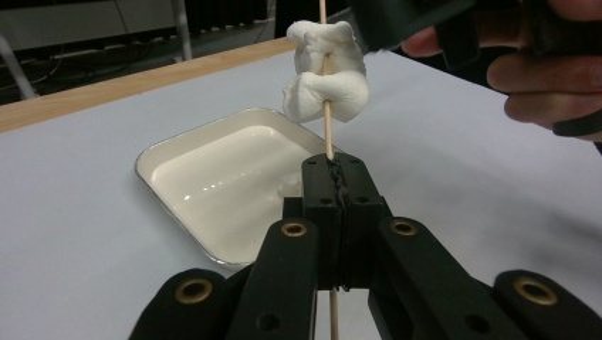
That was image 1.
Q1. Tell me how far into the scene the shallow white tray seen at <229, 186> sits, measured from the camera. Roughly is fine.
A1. Depth: 0.26 m.

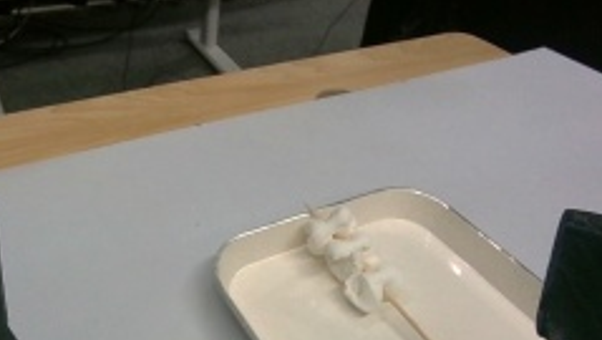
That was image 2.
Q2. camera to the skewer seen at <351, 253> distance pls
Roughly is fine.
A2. I'd say 0.28 m.

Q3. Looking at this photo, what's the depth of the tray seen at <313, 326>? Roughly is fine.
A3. Looks like 0.26 m.

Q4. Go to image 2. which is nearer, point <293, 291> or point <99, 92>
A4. The closer one is point <293, 291>.

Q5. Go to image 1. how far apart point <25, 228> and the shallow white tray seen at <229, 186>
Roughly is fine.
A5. Looks like 0.14 m.

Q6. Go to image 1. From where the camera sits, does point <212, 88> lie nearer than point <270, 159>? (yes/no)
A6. No

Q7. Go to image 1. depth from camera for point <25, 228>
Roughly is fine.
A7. It's roughly 0.21 m from the lens.

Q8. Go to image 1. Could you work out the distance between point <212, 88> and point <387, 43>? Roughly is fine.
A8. Straight line: 0.32 m.

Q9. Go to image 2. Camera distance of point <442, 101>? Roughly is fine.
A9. Depth: 0.48 m.

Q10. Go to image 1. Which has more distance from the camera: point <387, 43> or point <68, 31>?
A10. Point <68, 31> is the more distant one.

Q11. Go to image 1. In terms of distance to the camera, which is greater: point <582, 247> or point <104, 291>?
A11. Point <582, 247> is further.

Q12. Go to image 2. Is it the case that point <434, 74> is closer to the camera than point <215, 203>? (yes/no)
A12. No

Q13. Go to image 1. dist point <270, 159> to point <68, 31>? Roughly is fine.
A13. Close to 1.62 m.

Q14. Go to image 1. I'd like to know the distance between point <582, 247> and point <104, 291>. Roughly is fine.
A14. roughly 0.35 m

